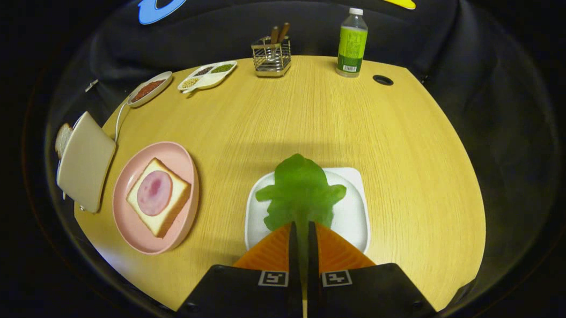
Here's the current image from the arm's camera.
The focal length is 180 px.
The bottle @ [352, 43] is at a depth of 275 mm.
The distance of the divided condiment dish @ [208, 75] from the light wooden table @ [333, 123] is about 391 mm.
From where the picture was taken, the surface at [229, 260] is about 163 mm away.
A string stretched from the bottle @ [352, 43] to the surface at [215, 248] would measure 475 mm.
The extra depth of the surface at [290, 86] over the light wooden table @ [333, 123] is 82 mm.
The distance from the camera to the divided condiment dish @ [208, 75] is 418 mm.
